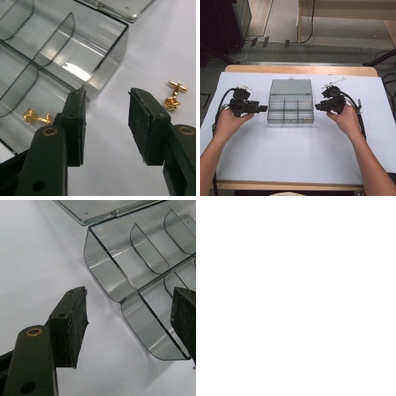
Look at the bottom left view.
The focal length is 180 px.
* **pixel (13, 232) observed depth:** 17.5 cm
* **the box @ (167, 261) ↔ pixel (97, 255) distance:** 9.8 cm
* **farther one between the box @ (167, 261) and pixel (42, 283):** The box @ (167, 261)
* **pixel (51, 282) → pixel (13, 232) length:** 6.3 cm
